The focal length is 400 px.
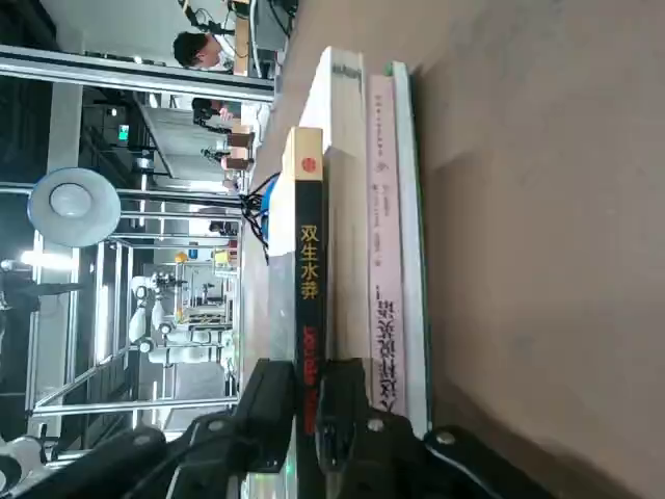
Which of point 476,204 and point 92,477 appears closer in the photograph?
point 92,477

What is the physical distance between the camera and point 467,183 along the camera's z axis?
16.3cm

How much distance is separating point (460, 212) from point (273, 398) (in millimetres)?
104

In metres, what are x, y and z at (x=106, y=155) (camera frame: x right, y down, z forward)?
(-3.022, -1.296, 5.257)

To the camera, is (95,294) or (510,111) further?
(95,294)

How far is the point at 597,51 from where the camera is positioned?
0.345 feet

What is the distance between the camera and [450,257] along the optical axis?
0.174 m

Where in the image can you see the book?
(308, 270)

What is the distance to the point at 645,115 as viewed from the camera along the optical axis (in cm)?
9.3

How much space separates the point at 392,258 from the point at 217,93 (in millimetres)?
771

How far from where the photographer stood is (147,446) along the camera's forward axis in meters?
0.092

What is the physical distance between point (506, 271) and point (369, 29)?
8.82 inches

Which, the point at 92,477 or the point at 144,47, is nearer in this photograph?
the point at 92,477

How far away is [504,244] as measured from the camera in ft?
0.457

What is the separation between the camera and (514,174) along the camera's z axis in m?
0.136

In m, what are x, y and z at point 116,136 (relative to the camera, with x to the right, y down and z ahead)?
(-2.877, -1.539, 5.243)

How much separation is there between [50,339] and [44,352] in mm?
134

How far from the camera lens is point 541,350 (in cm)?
12.2
